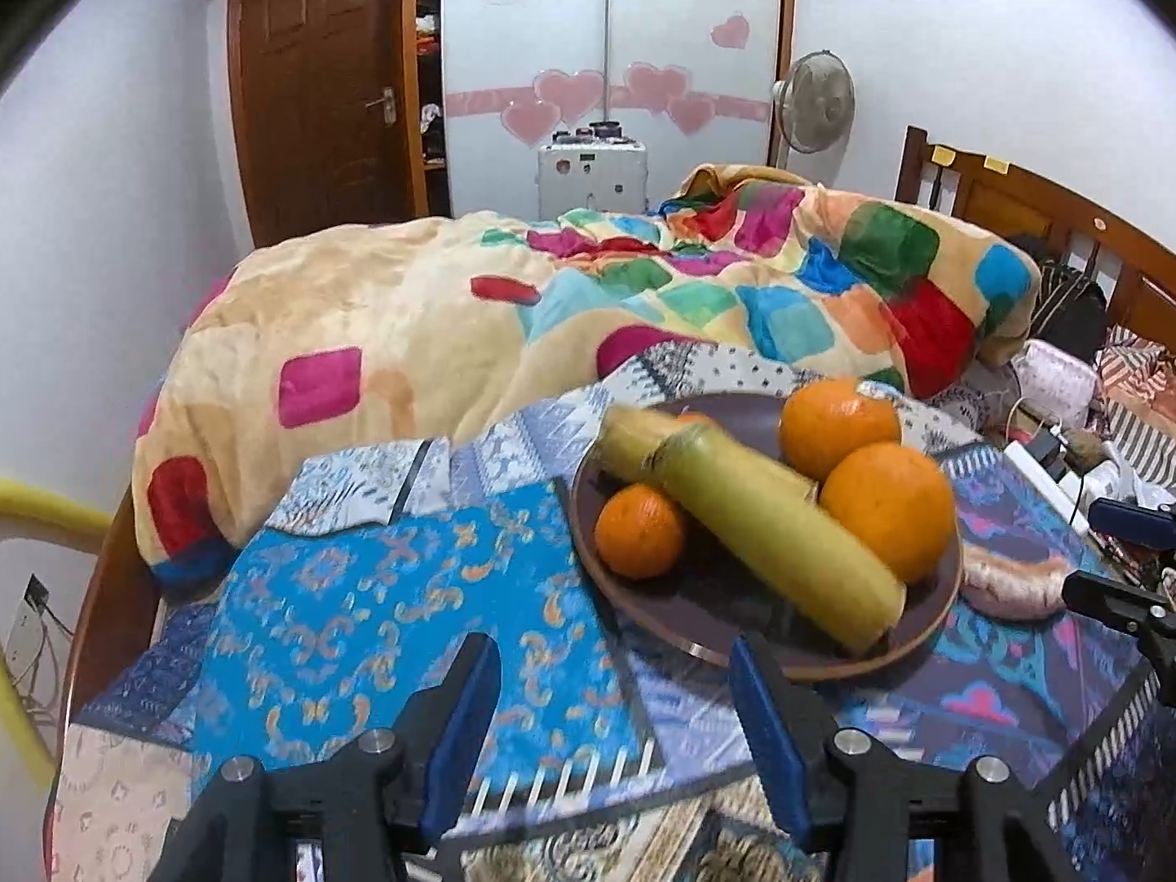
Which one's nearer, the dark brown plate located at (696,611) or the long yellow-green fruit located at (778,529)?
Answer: The long yellow-green fruit
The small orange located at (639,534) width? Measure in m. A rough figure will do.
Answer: 0.03 m
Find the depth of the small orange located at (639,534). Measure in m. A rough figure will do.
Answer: 0.19 m
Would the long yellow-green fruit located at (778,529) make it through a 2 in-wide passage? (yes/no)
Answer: Yes
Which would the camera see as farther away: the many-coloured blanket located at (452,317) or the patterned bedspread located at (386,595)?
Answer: The many-coloured blanket
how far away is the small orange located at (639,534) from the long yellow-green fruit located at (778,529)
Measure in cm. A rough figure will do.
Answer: 5 cm
